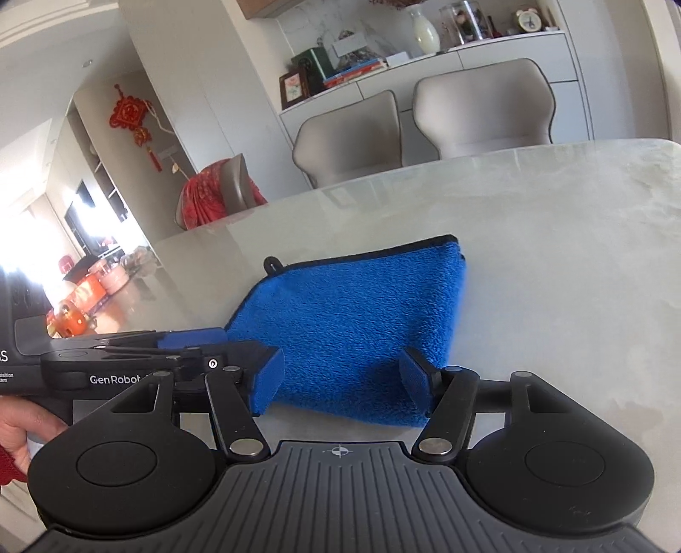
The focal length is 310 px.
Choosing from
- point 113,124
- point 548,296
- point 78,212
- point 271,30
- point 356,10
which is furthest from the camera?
point 78,212

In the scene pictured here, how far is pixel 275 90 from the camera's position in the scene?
129.9 cm

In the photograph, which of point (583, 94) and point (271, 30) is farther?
point (271, 30)

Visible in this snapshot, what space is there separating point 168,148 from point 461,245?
3.31 m

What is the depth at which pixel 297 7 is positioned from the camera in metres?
1.21

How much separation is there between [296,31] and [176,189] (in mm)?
2175

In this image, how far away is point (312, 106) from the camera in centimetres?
123.0

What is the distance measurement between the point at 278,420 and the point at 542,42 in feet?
4.07

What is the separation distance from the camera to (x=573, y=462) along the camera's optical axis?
0.140 ft

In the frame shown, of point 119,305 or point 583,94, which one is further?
point 583,94

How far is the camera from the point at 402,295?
0.21 metres

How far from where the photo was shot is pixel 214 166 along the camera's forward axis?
1195 millimetres

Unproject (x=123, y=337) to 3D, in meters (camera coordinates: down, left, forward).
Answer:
(0.044, 0.162, 0.196)

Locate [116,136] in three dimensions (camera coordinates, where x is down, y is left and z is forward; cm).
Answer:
(-138.3, 219.8, 235.5)

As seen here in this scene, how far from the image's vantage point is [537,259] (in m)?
0.21

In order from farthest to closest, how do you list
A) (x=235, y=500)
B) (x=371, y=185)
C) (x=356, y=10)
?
(x=356, y=10) → (x=371, y=185) → (x=235, y=500)

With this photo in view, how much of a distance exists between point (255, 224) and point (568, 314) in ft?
1.76

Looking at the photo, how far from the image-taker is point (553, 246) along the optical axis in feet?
0.69

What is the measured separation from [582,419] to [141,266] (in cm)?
99.0

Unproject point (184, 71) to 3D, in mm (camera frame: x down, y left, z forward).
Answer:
(-1121, 850, 1322)

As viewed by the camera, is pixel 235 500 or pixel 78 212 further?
pixel 78 212

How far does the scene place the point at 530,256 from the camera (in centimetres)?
21.4

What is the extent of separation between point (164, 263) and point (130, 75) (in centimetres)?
322.2
